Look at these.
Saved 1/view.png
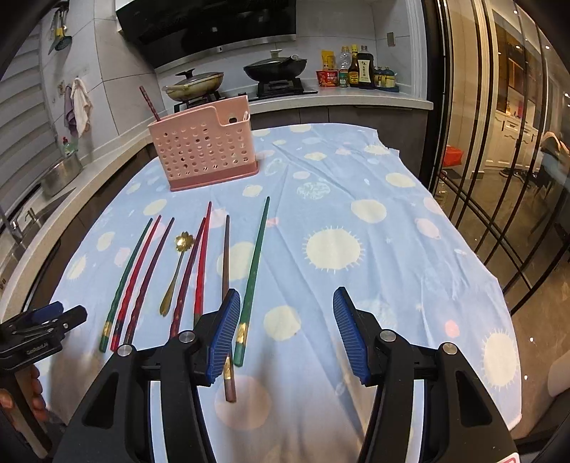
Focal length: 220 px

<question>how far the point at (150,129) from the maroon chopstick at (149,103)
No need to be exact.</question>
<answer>Roughly 0.09 m</answer>
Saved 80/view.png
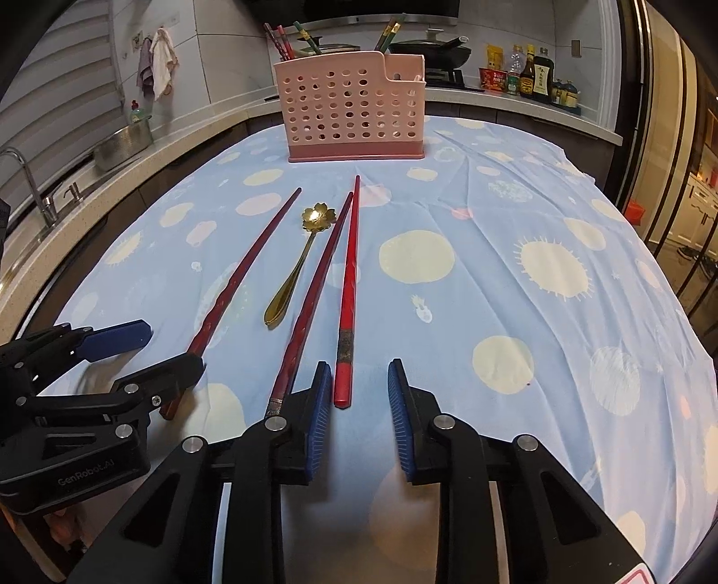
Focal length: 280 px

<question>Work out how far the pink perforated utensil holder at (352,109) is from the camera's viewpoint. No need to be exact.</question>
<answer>Roughly 0.28 m</answer>
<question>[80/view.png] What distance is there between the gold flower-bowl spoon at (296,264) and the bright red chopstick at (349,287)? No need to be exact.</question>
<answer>Roughly 0.05 m</answer>
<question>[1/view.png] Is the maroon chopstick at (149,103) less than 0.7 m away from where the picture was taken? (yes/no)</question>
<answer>Yes</answer>
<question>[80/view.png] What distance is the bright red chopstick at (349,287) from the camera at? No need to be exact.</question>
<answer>Roughly 0.16 m</answer>
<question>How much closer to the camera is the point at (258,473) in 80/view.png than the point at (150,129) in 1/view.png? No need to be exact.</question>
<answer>0.25 m</answer>
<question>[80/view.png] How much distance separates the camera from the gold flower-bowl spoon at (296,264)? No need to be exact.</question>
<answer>Roughly 0.19 m</answer>
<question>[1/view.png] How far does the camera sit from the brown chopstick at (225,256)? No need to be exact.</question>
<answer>Roughly 0.25 m</answer>
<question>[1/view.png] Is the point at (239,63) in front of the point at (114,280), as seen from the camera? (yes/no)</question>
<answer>No</answer>
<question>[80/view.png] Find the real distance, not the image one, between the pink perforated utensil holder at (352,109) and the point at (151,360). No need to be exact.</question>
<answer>Roughly 0.33 m</answer>
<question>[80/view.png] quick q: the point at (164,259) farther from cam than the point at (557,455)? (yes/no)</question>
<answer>Yes</answer>
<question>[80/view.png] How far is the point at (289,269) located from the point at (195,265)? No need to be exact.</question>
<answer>Roughly 0.09 m</answer>
